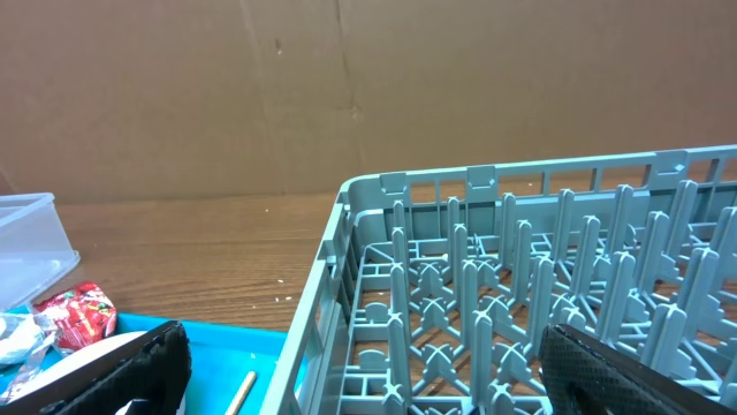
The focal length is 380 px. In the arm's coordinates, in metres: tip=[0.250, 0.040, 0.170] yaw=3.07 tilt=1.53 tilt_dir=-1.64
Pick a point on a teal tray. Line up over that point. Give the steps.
Teal tray: at (234, 351)
Going straight down, the gripper lands: below the picture
Error right in the picture ≈ -0.144 m
Error up in the picture ≈ 0.176 m
Picture right, in the arm's axes = (cos(yaw), sin(yaw)) = (cos(3.07), sin(3.07)) = (-0.997, 0.072)
Picture up, in the arm's axes = (-sin(yaw), cos(yaw)) = (-0.072, -0.997)
Move = error right * picture right + error up * picture up = -0.144 * (-0.997, 0.072) + 0.176 * (-0.072, -0.997) = (0.131, -0.186) m
New position = tip + move = (0.250, 0.040) + (0.131, -0.186) = (0.381, -0.146) m
Length of the move = sqrt(0.131^2 + (-0.186)^2) = 0.228 m
Lined up before the move (within 0.02 m)? 0.228 >= 0.02, so no
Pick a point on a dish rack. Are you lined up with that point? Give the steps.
Dish rack: at (495, 277)
Going straight down, the gripper lands: below the picture
Error right in the picture ≈ 0.106 m
Error up in the picture ≈ 0.224 m
Picture right, in the arm's axes = (cos(yaw), sin(yaw)) = (cos(3.07), sin(3.07)) = (-0.997, 0.072)
Picture up, in the arm's axes = (-sin(yaw), cos(yaw)) = (-0.072, -0.997)
Move = error right * picture right + error up * picture up = 0.106 * (-0.997, 0.072) + 0.224 * (-0.072, -0.997) = (-0.122, -0.216) m
New position = tip + move = (0.250, 0.040) + (-0.122, -0.216) = (0.128, -0.176) m
Length of the move = sqrt((-0.122)^2 + (-0.216)^2) = 0.248 m
Lined up (within 0.02 m)? 0.248 >= 0.02, so no
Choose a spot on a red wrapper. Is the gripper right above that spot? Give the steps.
Red wrapper: at (81, 310)
Going straight down, the gripper lands: below the picture
Error right in the picture ≈ -0.313 m
Error up in the picture ≈ 0.220 m
Picture right, in the arm's axes = (cos(yaw), sin(yaw)) = (cos(3.07), sin(3.07)) = (-0.997, 0.072)
Picture up, in the arm's axes = (-sin(yaw), cos(yaw)) = (-0.072, -0.997)
Move = error right * picture right + error up * picture up = -0.313 * (-0.997, 0.072) + 0.220 * (-0.072, -0.997) = (0.296, -0.242) m
New position = tip + move = (0.250, 0.040) + (0.296, -0.242) = (0.546, -0.202) m
Length of the move = sqrt(0.296^2 + (-0.242)^2) = 0.382 m
Lined up (within 0.02 m)? 0.382 >= 0.02, so no
